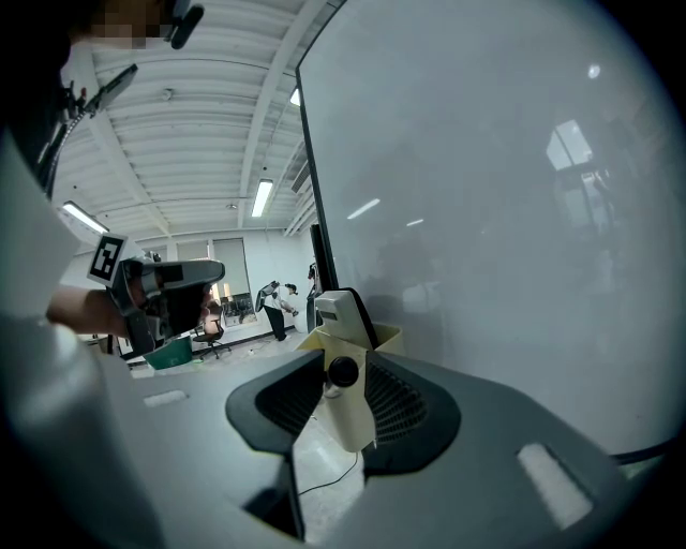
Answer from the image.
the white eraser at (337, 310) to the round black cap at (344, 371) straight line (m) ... 0.082
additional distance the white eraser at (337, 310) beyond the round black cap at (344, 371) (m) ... 0.079
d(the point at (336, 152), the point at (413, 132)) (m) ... 0.135
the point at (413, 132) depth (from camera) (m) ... 0.127
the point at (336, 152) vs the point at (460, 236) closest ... point at (460, 236)
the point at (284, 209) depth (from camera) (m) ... 3.484
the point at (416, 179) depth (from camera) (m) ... 0.139
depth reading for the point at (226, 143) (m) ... 1.397
